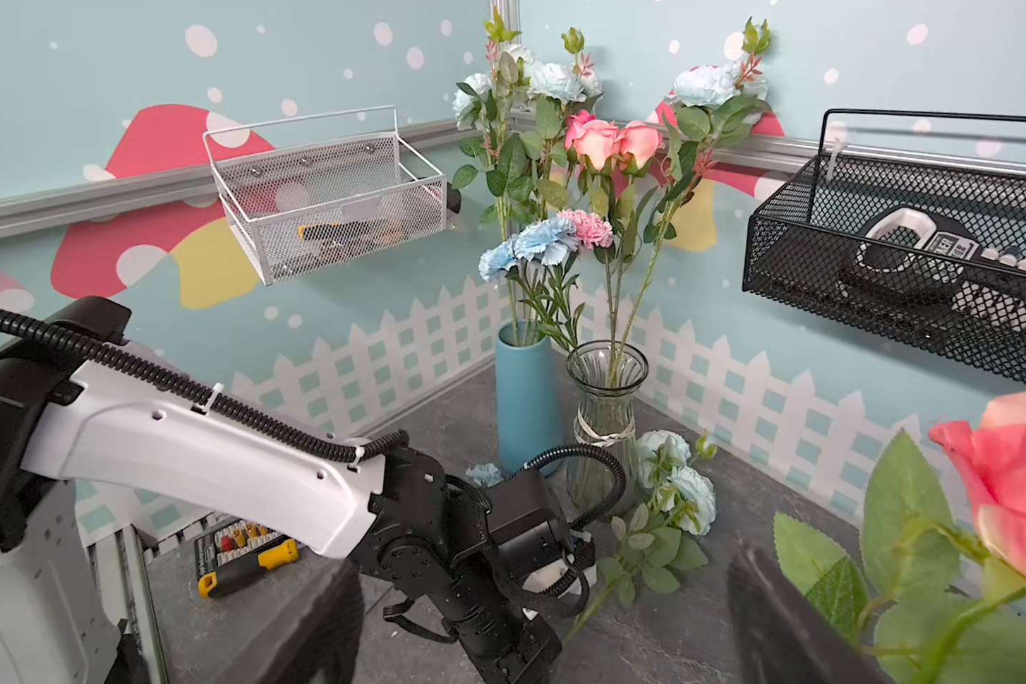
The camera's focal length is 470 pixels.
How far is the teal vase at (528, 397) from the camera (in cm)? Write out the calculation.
Physical span ~ 8.7 cm
Edges: (496, 400), (558, 396)
Span in pixels = sqrt((558 - 496)**2 + (400 - 396)**2) = 62 px
Distance from the camera = focal length * physical span / span in pixels = 470 * 8.7 / 62 = 66.0 cm
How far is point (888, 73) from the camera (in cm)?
48.4
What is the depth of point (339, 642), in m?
0.09
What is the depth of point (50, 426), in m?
0.24
